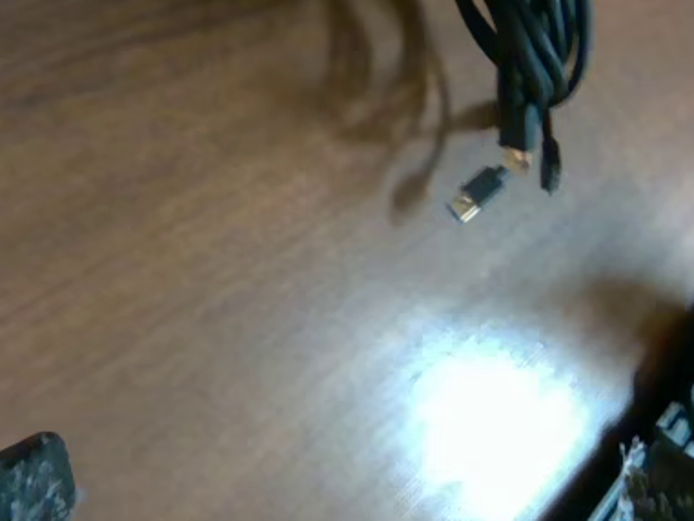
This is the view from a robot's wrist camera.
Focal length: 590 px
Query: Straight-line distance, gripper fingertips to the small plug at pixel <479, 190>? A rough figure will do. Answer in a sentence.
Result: Distance from the claw tips to the small plug at pixel <479, 190> is estimated at 0.27 meters.
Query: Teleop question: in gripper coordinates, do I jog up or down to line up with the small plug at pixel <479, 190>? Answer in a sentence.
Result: In the tool frame, the vertical direction toward the small plug at pixel <479, 190> is down.
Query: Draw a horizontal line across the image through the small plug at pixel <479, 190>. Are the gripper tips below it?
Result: Yes.
